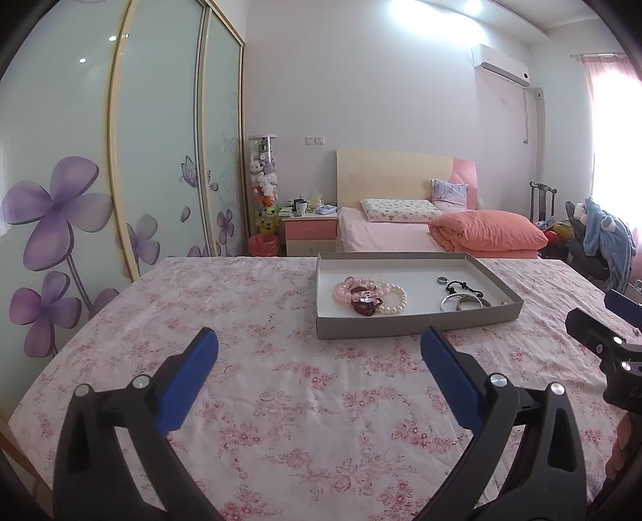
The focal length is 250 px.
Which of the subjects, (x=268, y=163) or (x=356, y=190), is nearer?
(x=268, y=163)

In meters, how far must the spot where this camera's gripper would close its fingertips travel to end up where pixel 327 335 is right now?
0.179

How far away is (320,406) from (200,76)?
179.4cm

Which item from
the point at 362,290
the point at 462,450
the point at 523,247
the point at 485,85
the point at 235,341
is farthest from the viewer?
the point at 485,85

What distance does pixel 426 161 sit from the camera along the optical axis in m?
2.118

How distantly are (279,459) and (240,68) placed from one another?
105.83 inches

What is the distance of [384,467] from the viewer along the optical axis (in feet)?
0.474

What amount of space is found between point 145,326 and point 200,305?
4.04 inches

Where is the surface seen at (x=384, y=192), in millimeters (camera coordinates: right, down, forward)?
(618, -658, 2232)

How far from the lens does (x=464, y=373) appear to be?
0.070 m

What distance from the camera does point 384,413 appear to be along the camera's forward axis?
19.7 cm

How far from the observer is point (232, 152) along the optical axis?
190.8 centimetres

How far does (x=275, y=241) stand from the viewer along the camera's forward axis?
205.8 centimetres

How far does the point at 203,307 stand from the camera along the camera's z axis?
0.366m

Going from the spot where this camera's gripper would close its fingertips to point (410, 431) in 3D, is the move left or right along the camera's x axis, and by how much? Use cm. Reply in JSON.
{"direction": "right", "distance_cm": 8.3}

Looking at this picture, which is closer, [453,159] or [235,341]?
[235,341]

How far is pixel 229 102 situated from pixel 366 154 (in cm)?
133.7

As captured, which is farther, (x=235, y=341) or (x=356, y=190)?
(x=356, y=190)

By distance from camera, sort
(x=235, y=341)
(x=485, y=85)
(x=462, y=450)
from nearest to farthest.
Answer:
(x=462, y=450) → (x=235, y=341) → (x=485, y=85)

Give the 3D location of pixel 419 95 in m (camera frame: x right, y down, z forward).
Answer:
(0.997, -1.656, 1.908)

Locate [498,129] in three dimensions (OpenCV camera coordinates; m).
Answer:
(2.047, -1.515, 1.965)

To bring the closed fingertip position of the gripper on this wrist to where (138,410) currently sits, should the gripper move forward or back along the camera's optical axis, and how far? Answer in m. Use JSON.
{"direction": "back", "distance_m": 0.082}

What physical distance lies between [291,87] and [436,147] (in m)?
1.546

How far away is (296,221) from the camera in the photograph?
2.072 m

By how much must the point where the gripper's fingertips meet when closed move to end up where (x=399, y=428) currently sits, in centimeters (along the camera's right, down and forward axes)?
(7.3, 11.9, 5.0)

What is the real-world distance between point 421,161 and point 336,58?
1338 mm

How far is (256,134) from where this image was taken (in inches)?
82.34
